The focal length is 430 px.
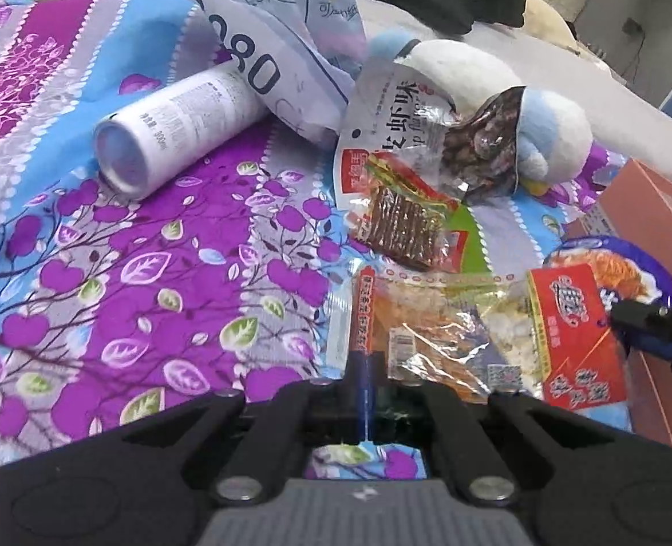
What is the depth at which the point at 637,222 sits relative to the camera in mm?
298

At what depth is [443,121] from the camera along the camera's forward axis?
31.2 centimetres

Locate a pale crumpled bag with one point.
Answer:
(276, 17)

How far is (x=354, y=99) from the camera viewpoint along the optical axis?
27.8 cm

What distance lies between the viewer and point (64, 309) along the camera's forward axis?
18.1cm

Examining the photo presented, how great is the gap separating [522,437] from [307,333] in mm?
159

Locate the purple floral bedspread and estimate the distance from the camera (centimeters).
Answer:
[110,275], 20.5 centimeters

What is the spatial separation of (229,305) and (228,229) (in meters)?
0.058

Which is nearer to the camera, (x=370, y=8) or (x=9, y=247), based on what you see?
(x=9, y=247)

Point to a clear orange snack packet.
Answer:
[425, 329]

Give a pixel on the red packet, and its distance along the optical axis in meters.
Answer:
[574,337], 0.209 meters

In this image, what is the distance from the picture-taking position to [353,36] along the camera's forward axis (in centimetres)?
35.1

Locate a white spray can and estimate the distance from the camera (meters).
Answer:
(179, 126), 0.240 meters

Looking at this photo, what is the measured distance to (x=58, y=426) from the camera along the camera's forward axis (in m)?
0.145

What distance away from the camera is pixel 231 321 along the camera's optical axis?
21.1 cm

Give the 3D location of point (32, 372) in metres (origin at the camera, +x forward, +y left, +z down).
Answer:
(0.154, 0.138, 0.045)

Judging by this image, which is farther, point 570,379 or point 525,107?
point 525,107

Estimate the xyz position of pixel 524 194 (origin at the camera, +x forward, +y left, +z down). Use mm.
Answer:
(417, -199, -82)

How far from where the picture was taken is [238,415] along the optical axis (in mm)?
91

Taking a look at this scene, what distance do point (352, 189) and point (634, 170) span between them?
10.07 inches

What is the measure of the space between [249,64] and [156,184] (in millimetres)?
109

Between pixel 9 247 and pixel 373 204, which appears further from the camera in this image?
pixel 373 204
